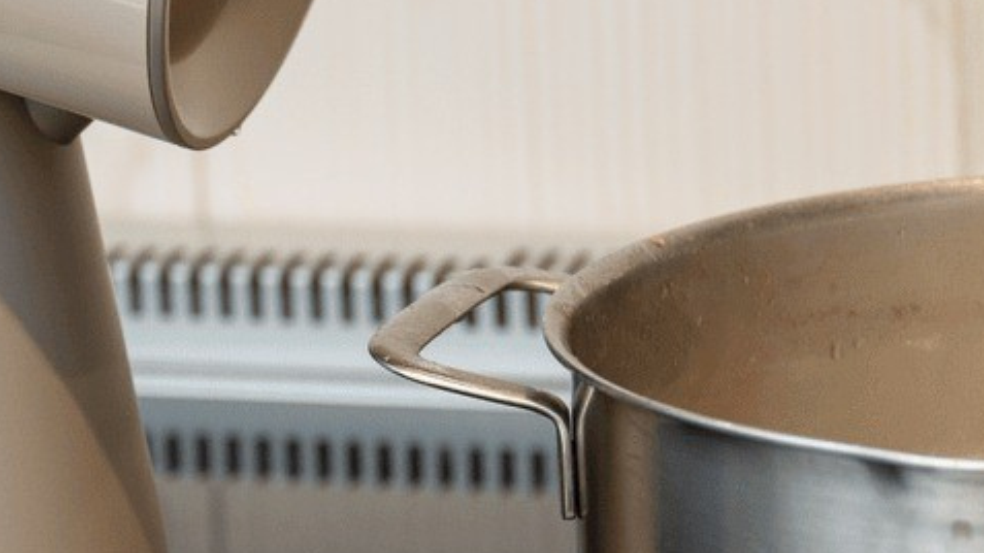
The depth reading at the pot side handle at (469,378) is 0.920 metres.
